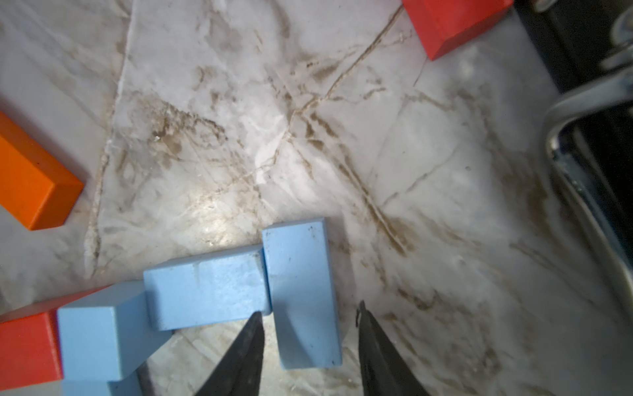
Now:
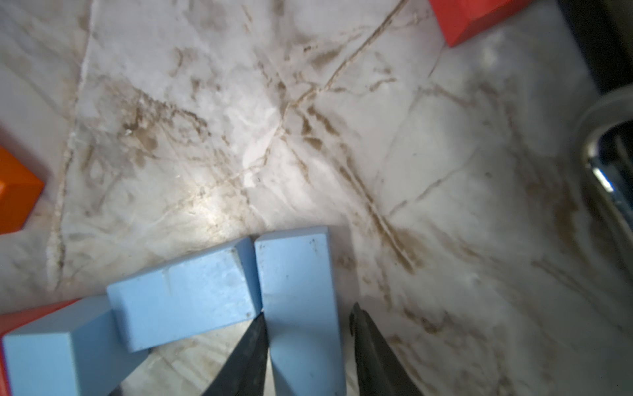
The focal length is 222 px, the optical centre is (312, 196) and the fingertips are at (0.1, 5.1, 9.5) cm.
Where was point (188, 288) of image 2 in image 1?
[213, 282]
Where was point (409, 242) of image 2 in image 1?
[401, 229]
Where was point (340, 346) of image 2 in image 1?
[335, 320]
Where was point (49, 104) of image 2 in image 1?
[90, 116]
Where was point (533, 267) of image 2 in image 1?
[511, 249]
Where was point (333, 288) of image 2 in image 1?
[329, 268]
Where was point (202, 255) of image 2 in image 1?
[229, 256]
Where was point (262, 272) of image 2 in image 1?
[268, 256]
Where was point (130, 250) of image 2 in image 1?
[156, 241]
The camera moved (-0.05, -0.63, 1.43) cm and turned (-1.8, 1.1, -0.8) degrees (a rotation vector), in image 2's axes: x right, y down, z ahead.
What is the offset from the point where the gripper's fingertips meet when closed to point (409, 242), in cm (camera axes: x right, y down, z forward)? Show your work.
Same point in image 1: (401, 229)
Lens distortion: small
With the camera's turn undone = (401, 229) rotated by (1.8, -1.1, 0.8) degrees = (395, 223)
Disparity in y = 223 - 242 = -19 px
Pixels from centre = 223 - 196 = 27 px
Depth = (focal length · move down - pixels from centre · move ahead) / disparity = (222 · (-0.63) - 27 · 1.43) / (-19) = (-139.86 - 38.61) / (-19) = -178.47 / (-19) = 9.4 cm
Right of the camera ≈ 4.1 cm
Down from the camera ≈ 1.8 cm
From the fingertips = (right, down, depth) - fingertips = (4.1, 1.8, 9.4) - (0.1, 5.1, 9.5) = (4.0, -3.3, -0.1) cm
If I closed now, would that point be between the fingertips? no
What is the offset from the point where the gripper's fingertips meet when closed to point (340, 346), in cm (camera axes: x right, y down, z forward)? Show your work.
Same point in image 1: (335, 320)
Lens distortion: small
With the camera's turn undone = (335, 320) rotated by (1.8, -1.1, 0.8) degrees = (329, 311)
Disparity in y = 311 - 346 = -35 px
Pixels from centre = 311 - 196 = 115 px
Depth = (focal length · move down - pixels from centre · move ahead) / disparity = (222 · (-0.63) - 115 · 1.43) / (-35) = (-139.86 - 164.45) / (-35) = -304.31 / (-35) = 8.7 cm
Right of the camera ≈ 1.1 cm
Down from the camera ≈ 5.5 cm
From the fingertips = (right, down, depth) - fingertips = (1.1, 5.5, 8.7) - (0.1, 5.1, 9.5) = (1.0, 0.4, -0.8) cm
If I closed now, would that point be between the fingertips? yes
